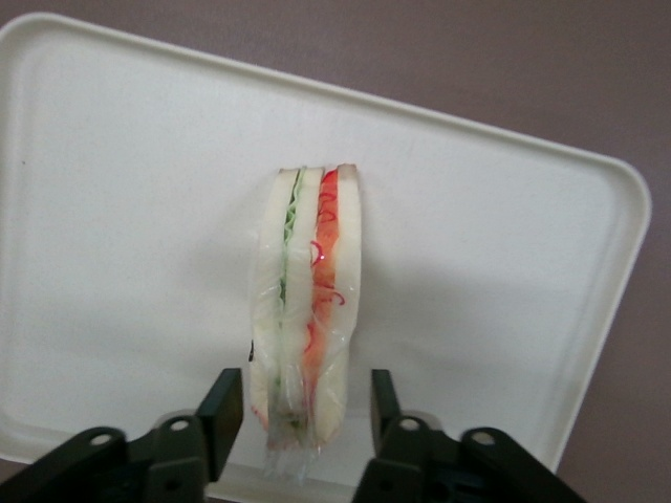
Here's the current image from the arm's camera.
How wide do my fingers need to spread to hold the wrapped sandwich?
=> About 46 millimetres
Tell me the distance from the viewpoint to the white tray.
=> About 236 millimetres
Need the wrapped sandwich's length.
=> About 192 millimetres
